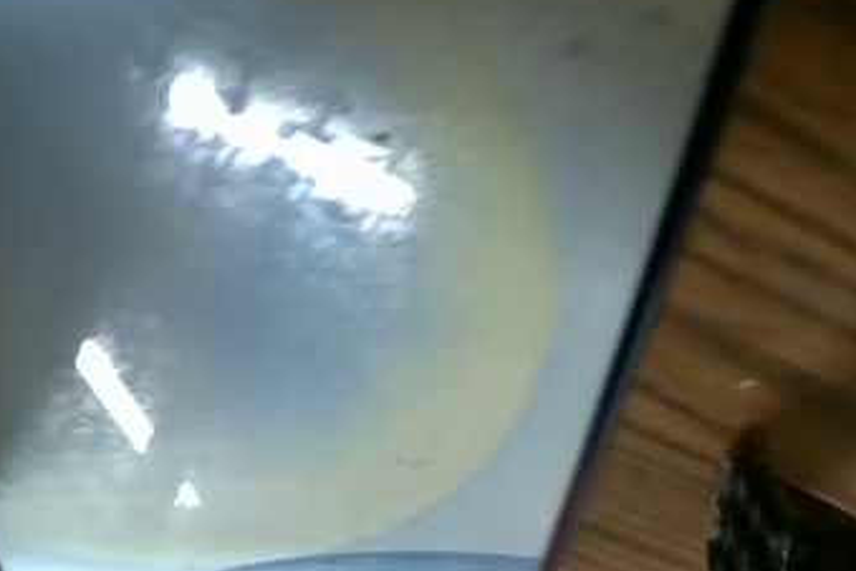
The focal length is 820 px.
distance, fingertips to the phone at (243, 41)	6 cm
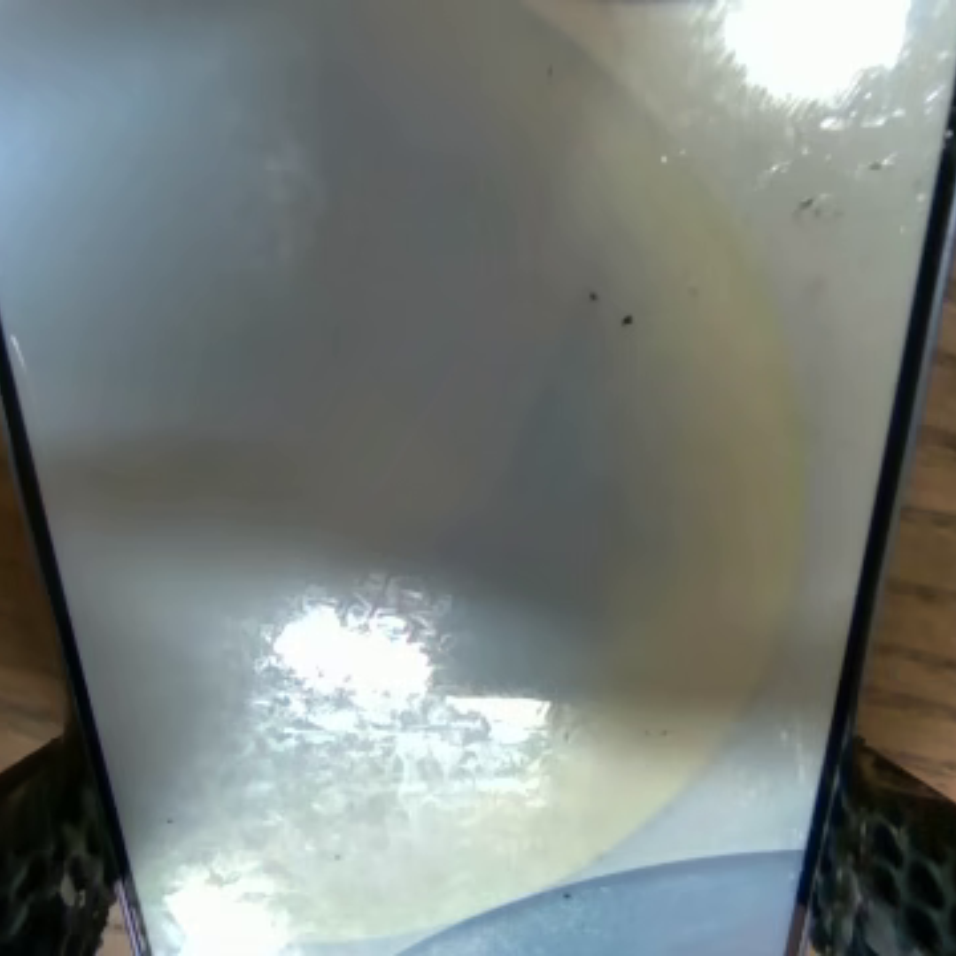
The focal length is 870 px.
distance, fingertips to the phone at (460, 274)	6 cm
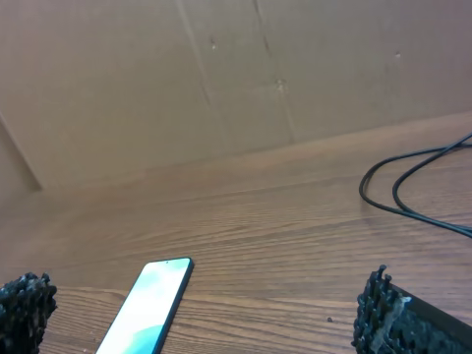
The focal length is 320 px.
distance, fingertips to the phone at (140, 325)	29 cm
